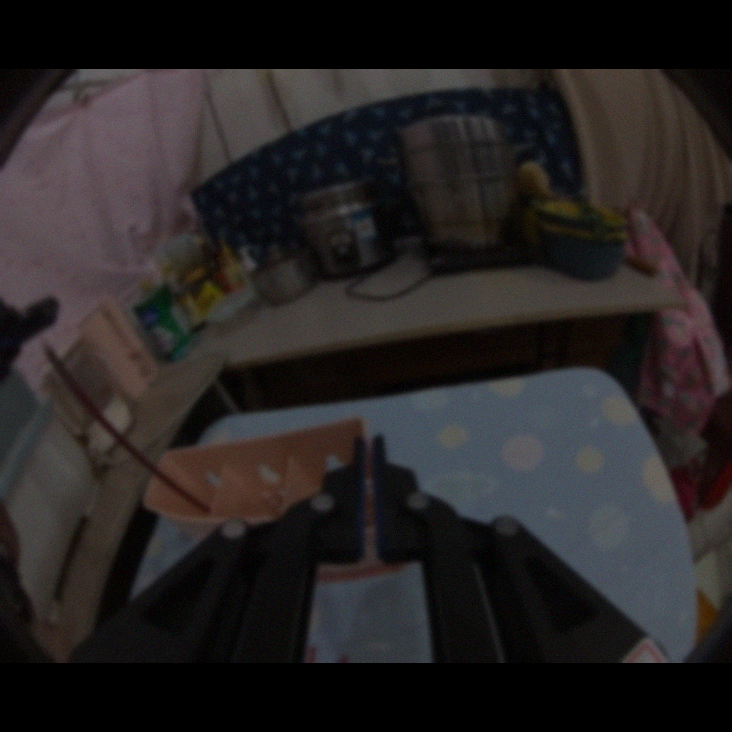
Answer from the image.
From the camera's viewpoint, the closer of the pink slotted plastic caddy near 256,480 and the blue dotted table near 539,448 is the pink slotted plastic caddy.
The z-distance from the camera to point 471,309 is 464 mm.
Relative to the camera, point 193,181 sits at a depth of 805 mm.
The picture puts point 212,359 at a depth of 532 mm.
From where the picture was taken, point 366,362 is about 637 mm away.
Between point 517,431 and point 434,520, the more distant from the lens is point 517,431.
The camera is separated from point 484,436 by 299 mm.
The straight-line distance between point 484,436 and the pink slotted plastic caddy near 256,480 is 242 mm.
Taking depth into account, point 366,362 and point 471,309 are 267 mm apart.
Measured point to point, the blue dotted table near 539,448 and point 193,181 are 1389 mm apart.
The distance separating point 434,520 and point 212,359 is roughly 583 mm.
